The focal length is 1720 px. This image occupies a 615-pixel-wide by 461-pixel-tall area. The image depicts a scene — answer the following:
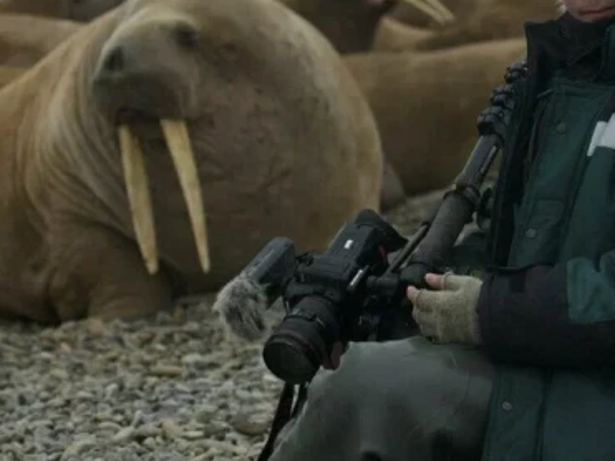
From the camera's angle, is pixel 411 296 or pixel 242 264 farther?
pixel 242 264

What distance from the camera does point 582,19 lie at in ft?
9.12

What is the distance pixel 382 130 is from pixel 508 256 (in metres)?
5.32

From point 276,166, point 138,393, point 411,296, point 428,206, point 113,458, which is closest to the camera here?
point 411,296

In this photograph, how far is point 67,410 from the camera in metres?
4.55

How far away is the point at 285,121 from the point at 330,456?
9.52 feet

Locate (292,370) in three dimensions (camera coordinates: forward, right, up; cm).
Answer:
(262, -2, -21)

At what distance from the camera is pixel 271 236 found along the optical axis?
221 inches

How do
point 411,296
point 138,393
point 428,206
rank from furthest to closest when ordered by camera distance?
point 428,206, point 138,393, point 411,296

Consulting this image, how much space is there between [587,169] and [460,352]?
0.35 metres

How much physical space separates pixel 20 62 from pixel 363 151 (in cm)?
331

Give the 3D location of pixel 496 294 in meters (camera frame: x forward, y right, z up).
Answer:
(2.57, 0.28, -0.10)

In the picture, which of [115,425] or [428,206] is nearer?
[115,425]

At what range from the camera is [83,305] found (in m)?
5.91

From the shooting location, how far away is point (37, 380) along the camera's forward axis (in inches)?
196

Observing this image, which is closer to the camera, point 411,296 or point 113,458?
point 411,296

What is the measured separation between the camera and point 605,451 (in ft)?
8.39

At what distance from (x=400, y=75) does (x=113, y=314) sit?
9.60 feet

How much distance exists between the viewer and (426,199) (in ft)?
26.6

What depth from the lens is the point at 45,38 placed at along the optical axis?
8.89 m

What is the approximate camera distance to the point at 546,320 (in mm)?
2523

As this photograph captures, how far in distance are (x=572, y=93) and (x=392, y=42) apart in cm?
719

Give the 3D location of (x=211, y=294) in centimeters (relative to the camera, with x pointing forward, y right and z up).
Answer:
(586, -33, -22)
